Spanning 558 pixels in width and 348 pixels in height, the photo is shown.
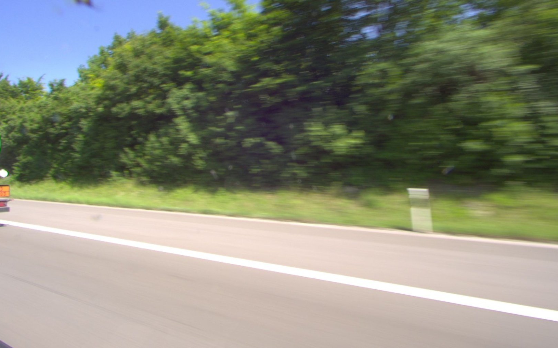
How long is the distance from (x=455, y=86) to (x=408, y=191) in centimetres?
424

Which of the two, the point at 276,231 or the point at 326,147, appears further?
the point at 326,147

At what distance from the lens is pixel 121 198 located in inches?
587

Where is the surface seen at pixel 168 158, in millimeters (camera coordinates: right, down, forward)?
(-6040, -789, 18075)

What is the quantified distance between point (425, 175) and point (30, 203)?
1767 cm

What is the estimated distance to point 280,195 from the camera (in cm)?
1434

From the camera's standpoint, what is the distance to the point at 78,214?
38.8 feet

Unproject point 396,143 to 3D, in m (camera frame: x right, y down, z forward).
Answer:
(4.39, -1.09, 12.83)

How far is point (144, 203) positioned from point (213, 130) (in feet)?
15.4

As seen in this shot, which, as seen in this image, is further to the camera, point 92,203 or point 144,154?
point 144,154

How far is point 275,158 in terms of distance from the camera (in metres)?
14.7

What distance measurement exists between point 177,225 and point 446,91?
11.0m

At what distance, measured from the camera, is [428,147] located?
39.5ft

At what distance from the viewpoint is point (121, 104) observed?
23.2 metres

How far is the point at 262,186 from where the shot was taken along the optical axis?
15.5 m

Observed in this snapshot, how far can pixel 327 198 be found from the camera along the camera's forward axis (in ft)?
43.6

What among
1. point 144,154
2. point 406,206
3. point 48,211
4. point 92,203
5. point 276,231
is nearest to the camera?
point 276,231

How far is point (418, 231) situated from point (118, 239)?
727cm

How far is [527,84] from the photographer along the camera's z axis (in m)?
10.6

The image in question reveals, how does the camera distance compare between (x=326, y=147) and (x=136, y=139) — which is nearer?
(x=326, y=147)

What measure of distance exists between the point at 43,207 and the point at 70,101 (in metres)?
13.7

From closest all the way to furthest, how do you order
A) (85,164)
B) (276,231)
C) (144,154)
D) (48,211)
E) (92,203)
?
(276,231) < (48,211) < (92,203) < (144,154) < (85,164)

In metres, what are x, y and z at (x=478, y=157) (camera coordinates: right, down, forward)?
(6.63, -0.52, 11.51)
